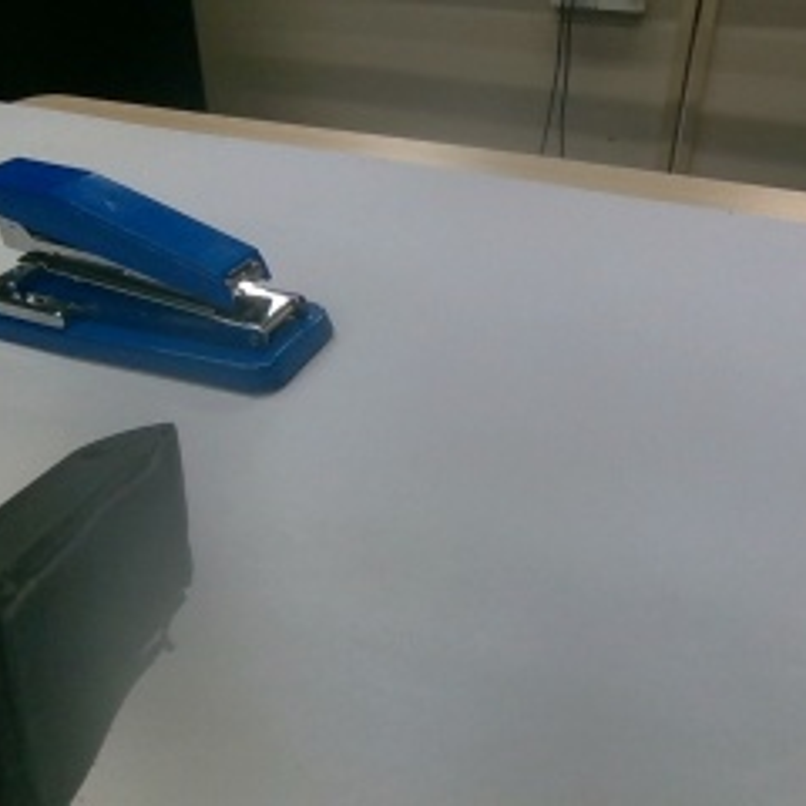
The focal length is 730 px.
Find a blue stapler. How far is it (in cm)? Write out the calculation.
Position in the image: (132, 290)
Endpoints: (123, 365), (163, 205)
Apparent size = √((163 - 123)² + (365 - 205)²) = 165 px
True size ≈ 5.8 cm
Distance = focal length × true size / apparent size = 730 × 5.8 / 165 = 25.7 cm
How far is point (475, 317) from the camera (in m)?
0.288
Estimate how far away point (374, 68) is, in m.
1.472
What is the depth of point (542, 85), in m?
1.392
